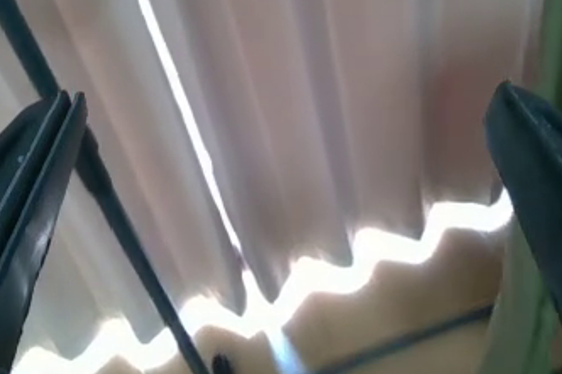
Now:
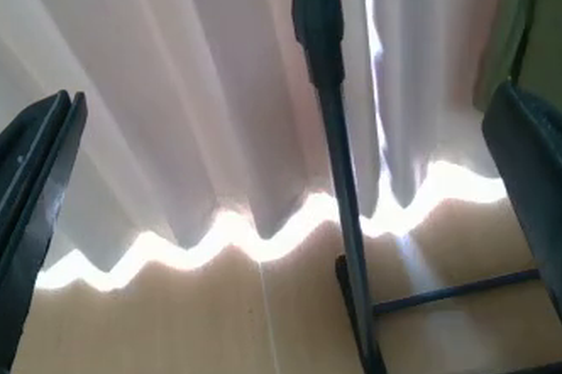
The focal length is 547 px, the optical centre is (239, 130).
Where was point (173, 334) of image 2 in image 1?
out of view
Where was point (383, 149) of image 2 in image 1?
[239, 249]
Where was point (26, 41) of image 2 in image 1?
out of view
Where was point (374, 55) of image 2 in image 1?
[208, 167]
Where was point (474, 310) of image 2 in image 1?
out of view
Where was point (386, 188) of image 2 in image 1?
[253, 286]
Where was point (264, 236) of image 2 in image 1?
[146, 343]
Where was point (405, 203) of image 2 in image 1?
[272, 298]
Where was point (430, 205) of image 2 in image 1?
[295, 298]
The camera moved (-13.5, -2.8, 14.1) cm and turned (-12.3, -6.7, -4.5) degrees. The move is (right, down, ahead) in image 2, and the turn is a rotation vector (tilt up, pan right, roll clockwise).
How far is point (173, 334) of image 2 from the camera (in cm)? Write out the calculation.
Same point in image 1: out of view, so can't triangulate
Depth ≈ 110.0 cm
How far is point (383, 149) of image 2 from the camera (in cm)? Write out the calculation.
Same point in image 1: (239, 249)
Lens distortion: small
Corrected for the turn = (239, 249) rotated by (12.3, 6.7, 4.5) degrees = (298, 132)
Disparity in x = 298 - 383 = -85 px
Pixels from centre = 298 - 239 = 59 px
Depth = (focal length × move right - pixels from centre × move ahead) / disparity = (547 × (-13.5) - 59 × 14.1) / (-85) = (-7384.5 - 831.9) / (-85) = -8216.4 / (-85) = 96.7 cm
